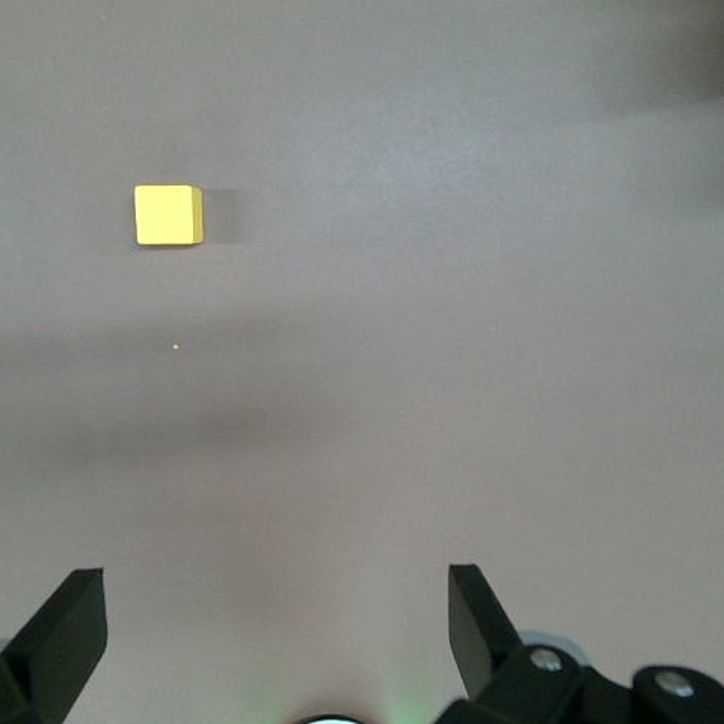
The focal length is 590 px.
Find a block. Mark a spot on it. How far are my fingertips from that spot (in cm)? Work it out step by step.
Where the fingertips would meet: at (277, 576), depth ≈ 16.4 cm
Block: at (169, 219), depth ≈ 49.1 cm
Forward = object depth - fingertip depth = 49.1 - 16.4 = 32.7 cm
Right of the fingertips ≈ -11.2 cm
Down from the fingertips ≈ -18.2 cm
Straight-line distance = sqrt(forward^2 + right^2 + down^2) = sqrt(32.7^2 + (-11.2)^2 + (-18.2)^2) = 39.1 cm
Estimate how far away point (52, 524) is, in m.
0.623
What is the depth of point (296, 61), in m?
0.519
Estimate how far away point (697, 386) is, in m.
0.581
